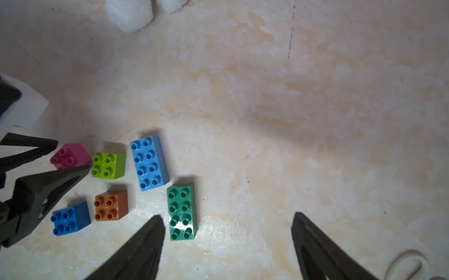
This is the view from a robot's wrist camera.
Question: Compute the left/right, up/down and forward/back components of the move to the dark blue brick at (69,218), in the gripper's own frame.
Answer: left by 213 millimetres, down by 99 millimetres, forward by 81 millimetres

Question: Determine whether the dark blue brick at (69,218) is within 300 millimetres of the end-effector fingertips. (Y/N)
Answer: Y

